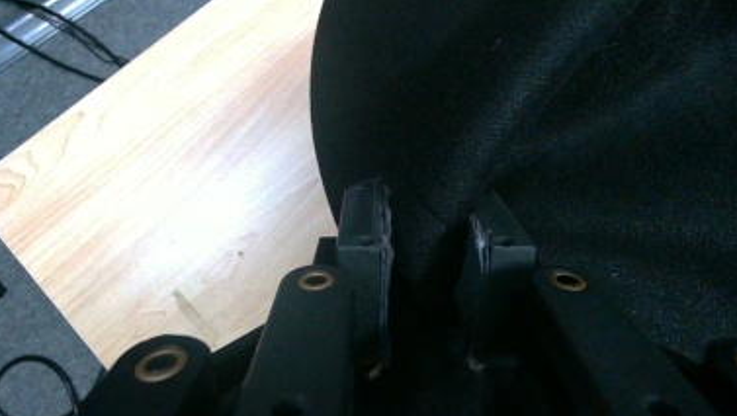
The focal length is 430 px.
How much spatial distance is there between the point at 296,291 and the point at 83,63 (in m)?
1.199

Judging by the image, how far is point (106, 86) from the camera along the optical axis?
1.258ft

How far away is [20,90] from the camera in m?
0.995

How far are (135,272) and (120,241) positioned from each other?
3.1 centimetres

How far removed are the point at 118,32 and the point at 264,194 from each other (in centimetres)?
91.9

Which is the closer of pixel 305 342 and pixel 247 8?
pixel 305 342

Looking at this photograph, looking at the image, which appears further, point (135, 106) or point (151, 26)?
point (151, 26)

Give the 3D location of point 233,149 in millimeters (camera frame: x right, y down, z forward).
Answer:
(-120, -52, 380)

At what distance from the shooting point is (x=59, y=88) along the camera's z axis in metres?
0.998

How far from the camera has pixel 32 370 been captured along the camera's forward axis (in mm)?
936

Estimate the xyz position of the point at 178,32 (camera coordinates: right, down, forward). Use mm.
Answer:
(-175, -163, 391)

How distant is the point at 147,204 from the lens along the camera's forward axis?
0.372 m

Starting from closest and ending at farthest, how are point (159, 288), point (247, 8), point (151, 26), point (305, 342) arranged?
point (305, 342)
point (159, 288)
point (247, 8)
point (151, 26)

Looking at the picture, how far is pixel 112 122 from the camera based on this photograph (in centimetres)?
38.0

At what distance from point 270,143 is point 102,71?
86.7 centimetres

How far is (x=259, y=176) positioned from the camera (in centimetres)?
37.8

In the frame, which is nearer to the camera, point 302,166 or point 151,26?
point 302,166

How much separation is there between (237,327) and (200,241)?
8.0cm

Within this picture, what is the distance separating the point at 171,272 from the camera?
14.40 inches

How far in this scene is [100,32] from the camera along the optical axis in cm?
101.8

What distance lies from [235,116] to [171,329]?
0.192 m

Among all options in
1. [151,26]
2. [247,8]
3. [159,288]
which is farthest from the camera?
[151,26]

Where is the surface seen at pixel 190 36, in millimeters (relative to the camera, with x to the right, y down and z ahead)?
(-164, -159, 391)
